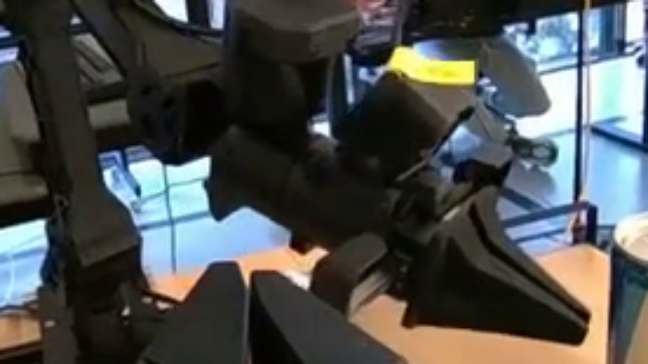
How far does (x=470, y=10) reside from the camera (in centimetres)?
245.9

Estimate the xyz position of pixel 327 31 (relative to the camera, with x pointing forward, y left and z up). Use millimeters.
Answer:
(381, 0, 74)

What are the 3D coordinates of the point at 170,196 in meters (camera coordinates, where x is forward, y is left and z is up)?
(3.258, 0.673, -0.061)

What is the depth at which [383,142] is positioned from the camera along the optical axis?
0.386m

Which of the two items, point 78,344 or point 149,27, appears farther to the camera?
point 78,344

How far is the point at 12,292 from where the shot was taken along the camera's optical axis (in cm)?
259.4

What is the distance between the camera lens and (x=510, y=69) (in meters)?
3.305

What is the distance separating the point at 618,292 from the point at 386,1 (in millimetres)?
2335

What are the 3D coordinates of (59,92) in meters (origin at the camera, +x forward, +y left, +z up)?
(0.622, 0.225, 0.076)

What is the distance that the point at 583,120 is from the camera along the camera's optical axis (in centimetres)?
261.9

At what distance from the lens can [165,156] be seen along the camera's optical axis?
1.520 ft

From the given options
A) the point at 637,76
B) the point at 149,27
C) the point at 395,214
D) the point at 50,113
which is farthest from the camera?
the point at 637,76

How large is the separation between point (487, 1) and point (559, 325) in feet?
7.304

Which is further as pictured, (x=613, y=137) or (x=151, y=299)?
(x=613, y=137)

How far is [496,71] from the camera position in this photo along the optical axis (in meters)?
3.300

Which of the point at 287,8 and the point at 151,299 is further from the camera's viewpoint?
the point at 151,299

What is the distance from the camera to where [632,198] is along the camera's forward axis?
118.07 inches

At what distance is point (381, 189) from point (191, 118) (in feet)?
0.403

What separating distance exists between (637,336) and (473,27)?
225.7 centimetres

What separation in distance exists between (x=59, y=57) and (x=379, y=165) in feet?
1.137

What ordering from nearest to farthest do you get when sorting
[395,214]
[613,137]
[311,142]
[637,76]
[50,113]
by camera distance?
1. [395,214]
2. [311,142]
3. [50,113]
4. [613,137]
5. [637,76]

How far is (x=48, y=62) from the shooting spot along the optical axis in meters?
0.609

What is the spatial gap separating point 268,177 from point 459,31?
2141 millimetres
